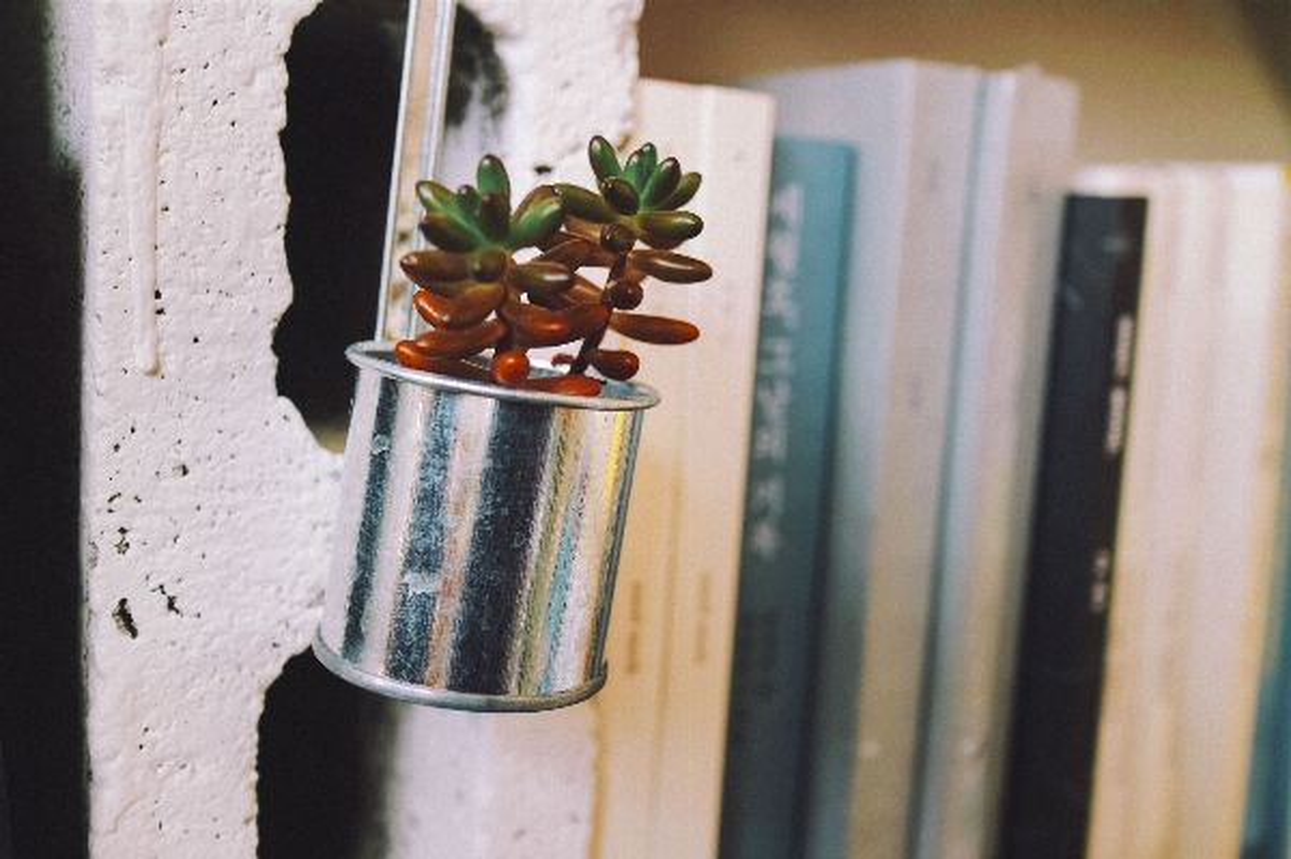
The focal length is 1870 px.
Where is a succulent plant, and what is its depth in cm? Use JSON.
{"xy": [551, 278], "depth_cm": 36.9}
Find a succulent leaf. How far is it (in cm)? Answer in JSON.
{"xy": [461, 341], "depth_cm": 37.3}
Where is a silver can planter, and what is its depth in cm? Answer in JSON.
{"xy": [478, 537], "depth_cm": 37.8}
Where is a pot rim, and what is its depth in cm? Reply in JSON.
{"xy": [500, 392], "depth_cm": 37.1}
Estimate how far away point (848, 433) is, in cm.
50.8
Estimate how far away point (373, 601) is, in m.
0.386
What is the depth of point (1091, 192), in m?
0.517
